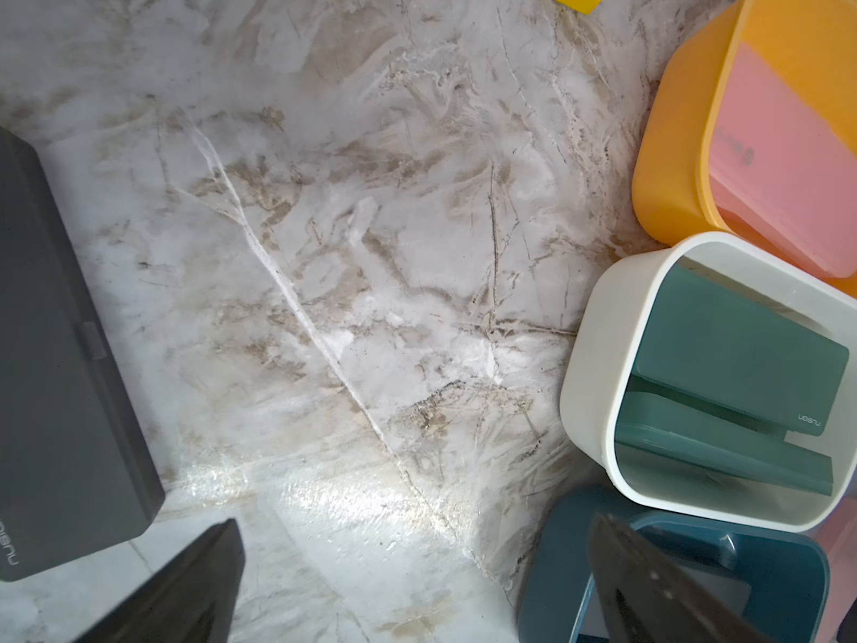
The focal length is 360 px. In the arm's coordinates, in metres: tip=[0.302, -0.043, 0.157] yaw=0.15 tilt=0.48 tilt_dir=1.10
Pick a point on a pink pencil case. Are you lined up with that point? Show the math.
Pink pencil case: at (795, 188)
Spot straight below the gripper: (351, 397)
Error right in the picture ≈ 0.306 m
Error up in the picture ≈ 0.134 m
Picture right, in the arm's axes = (cos(yaw), sin(yaw)) = (cos(0.15), sin(0.15)) = (0.989, 0.149)
Picture up, in the arm's axes = (-sin(yaw), cos(yaw)) = (-0.149, 0.989)
Move = error right × picture right + error up × picture up = 0.306 × (0.989, 0.149) + 0.134 × (-0.149, 0.989) = (0.283, 0.178) m
Target = tip + move = (0.302, -0.043) + (0.283, 0.178) = (0.585, 0.135) m
Distance to move = √(0.283² + 0.178²) = 0.334 m
Lined up (within 0.02 m)? 0.334 ≥ 0.02, so no
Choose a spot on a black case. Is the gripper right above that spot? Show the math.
Black case: at (20, 400)
Spot straight below the gripper: (351, 397)
Error right in the picture ≈ -0.154 m
Error up in the picture ≈ 0.016 m
Picture right, in the arm's axes = (cos(yaw), sin(yaw)) = (cos(0.15), sin(0.15)) = (0.989, 0.149)
Picture up, in the arm's axes = (-sin(yaw), cos(yaw)) = (-0.149, 0.989)
Move = error right × picture right + error up × picture up = -0.154 × (0.989, 0.149) + 0.016 × (-0.149, 0.989) = (-0.155, -0.007) m
Target = tip + move = (0.302, -0.043) + (-0.155, -0.007) = (0.147, -0.050) m
Distance to move = √((-0.155)² + (-0.007)²) = 0.155 m
Lined up (within 0.02 m)? 0.155 ≥ 0.02, so no
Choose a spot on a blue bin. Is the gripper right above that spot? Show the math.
Blue bin: at (777, 561)
Spot straight below the gripper: (351, 397)
Error right in the picture ≈ 0.359 m
Error up in the picture ≈ -0.150 m
Picture right, in the arm's axes = (cos(yaw), sin(yaw)) = (cos(0.15), sin(0.15)) = (0.989, 0.149)
Picture up, in the arm's axes = (-sin(yaw), cos(yaw)) = (-0.149, 0.989)
Move = error right × picture right + error up × picture up = 0.359 × (0.989, 0.149) + (-0.150) × (-0.149, 0.989) = (0.377, -0.095) m
Target = tip + move = (0.302, -0.043) + (0.377, -0.095) = (0.679, -0.138) m
Distance to move = √(0.377² + (-0.095)²) = 0.389 m
Lined up (within 0.02 m)? 0.389 ≥ 0.02, so no
